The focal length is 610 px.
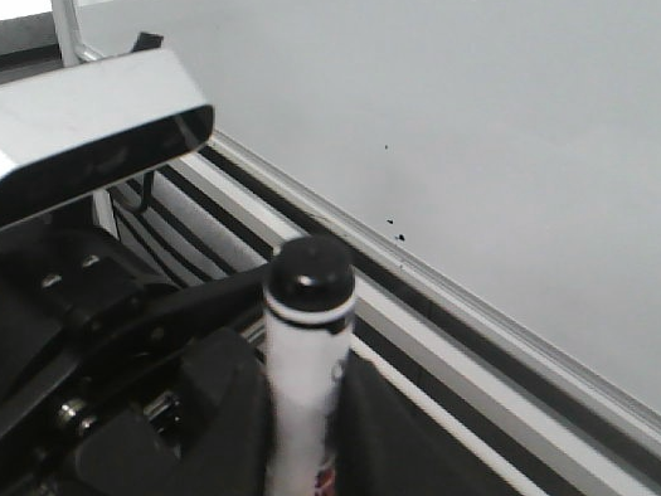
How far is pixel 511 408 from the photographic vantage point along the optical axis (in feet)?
1.152

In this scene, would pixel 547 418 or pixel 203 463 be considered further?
pixel 547 418

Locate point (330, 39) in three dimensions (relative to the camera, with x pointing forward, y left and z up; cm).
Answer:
(35.7, 0.0, 12.1)

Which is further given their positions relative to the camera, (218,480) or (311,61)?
(311,61)

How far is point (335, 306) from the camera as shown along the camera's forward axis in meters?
0.090

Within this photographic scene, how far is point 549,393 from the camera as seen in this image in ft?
1.103

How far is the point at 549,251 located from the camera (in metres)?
0.293

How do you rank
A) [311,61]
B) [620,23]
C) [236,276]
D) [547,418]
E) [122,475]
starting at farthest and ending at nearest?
[311,61]
[547,418]
[620,23]
[236,276]
[122,475]

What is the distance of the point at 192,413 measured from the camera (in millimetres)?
172

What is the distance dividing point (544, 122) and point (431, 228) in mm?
97

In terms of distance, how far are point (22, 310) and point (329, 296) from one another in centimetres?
11.1

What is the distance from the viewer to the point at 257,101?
1.454 ft

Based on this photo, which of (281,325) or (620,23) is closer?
(281,325)

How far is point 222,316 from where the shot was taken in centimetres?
20.0

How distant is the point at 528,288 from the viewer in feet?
1.021

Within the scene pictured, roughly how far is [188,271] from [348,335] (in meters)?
0.591

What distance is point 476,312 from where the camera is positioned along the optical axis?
34.4cm

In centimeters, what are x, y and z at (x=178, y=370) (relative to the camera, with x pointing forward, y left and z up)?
(17.9, 4.4, -3.6)

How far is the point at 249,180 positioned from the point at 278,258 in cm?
43.1

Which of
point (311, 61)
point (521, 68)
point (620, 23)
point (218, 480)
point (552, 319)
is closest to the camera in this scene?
point (218, 480)

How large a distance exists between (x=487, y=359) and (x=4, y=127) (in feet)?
1.006

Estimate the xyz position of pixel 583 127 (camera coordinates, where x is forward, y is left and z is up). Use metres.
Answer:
(0.258, -0.104, 0.049)
